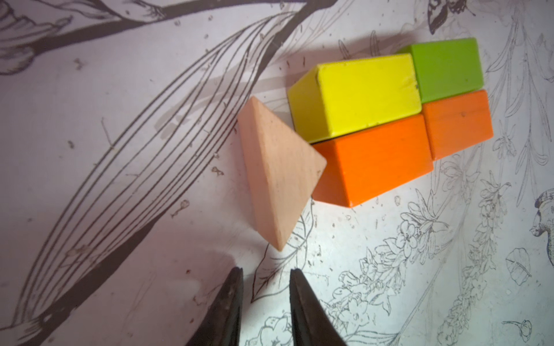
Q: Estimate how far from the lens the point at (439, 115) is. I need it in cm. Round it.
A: That's 11 cm.
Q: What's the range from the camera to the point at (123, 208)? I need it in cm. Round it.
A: Around 8 cm.
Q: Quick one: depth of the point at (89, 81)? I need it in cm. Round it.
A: It's about 8 cm away.
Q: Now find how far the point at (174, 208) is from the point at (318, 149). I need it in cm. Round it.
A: About 7 cm apart.
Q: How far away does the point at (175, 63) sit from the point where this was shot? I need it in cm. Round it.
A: Approximately 9 cm.
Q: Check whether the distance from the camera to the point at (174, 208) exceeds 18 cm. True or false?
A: false
